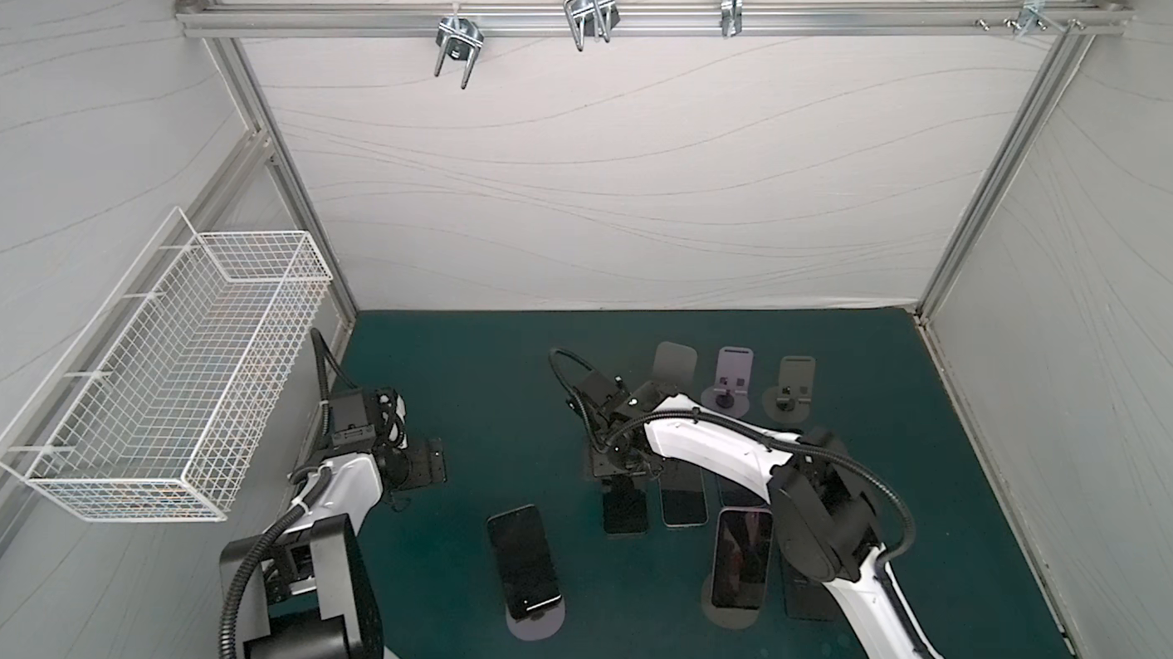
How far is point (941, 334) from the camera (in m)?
1.265
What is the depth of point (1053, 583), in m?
0.941
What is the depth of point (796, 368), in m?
1.034
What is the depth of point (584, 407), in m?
0.795
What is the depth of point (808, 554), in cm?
57.9
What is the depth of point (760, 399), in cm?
110.6
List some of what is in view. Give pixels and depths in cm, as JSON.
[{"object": "front left phone", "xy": [530, 577], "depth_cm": 79.8}, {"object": "front middle grey stand", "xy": [725, 617], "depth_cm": 85.5}, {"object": "front left grey stand", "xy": [549, 622], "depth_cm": 84.9}]
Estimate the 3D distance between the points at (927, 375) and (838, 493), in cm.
66.9
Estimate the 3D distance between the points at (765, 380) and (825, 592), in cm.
45.2
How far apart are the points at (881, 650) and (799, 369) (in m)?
0.493
